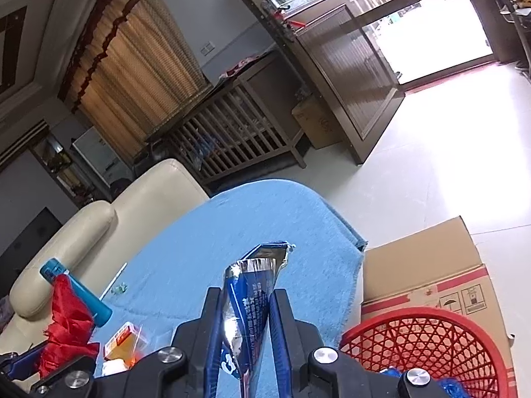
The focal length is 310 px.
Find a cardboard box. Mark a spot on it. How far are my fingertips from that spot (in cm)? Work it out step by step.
Where the fingertips would meet: pixel (245, 299), depth ≈ 12.9 cm
Cardboard box: pixel (319, 125), depth ≈ 217.7 cm
Ahead = object depth − fingertip depth = 217.7 − 12.9 = 204.8 cm
Right of the fingertips ≈ 57.1 cm
Down from the fingertips ≈ -70.5 cm
Distance = √(ahead² + right² + down²) = √(204.8² + 57.1² + (-70.5)²) = 224.0 cm
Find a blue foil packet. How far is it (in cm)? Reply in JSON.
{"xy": [250, 281], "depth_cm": 11.3}
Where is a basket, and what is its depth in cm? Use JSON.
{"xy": [438, 341], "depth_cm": 28.9}
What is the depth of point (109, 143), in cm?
458.0
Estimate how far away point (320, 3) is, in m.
1.581
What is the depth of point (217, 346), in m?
0.091
